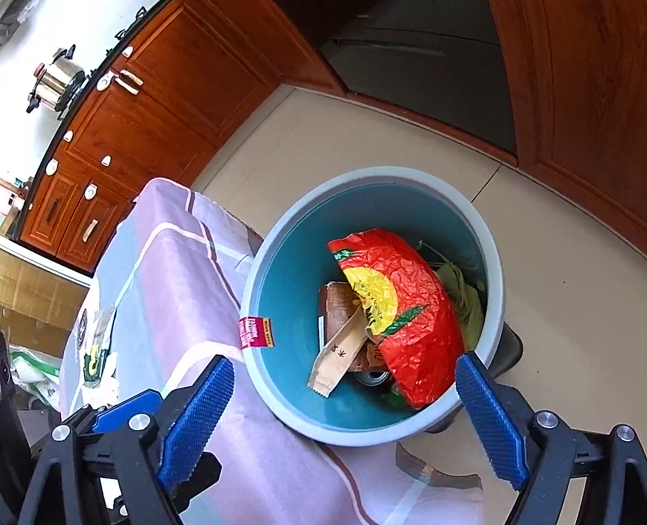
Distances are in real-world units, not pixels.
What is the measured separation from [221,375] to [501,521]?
0.652m

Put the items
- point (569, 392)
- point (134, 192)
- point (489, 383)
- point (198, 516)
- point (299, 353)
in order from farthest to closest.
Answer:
point (134, 192), point (569, 392), point (299, 353), point (198, 516), point (489, 383)

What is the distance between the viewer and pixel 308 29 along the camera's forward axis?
659 millimetres

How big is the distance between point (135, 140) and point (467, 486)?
1439 millimetres

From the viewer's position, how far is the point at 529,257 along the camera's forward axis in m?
0.543

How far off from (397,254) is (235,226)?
1.212 ft

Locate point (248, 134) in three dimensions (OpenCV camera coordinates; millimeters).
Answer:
(-351, -590, 1323)

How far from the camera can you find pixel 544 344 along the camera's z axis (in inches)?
18.44

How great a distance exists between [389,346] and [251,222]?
89.5 cm

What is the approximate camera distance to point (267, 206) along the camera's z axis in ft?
3.468

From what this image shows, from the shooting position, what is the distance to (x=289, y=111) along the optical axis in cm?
123.7

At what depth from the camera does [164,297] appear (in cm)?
29.4

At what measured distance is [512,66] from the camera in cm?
32.0

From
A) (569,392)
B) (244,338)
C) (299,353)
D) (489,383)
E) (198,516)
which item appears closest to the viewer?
(489,383)

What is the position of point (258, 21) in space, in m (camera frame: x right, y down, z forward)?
(-0.223, -0.772, 0.762)

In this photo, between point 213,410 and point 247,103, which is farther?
point 247,103

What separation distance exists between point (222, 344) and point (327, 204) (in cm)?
16.6

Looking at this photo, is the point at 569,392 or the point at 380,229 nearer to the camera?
the point at 380,229

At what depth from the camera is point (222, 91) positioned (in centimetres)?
112.3

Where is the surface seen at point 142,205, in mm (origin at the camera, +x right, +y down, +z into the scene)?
(-306, -98, 455)

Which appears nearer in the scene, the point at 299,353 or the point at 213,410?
the point at 213,410

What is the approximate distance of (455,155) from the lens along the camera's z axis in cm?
73.1

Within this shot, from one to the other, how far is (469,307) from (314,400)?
193 mm
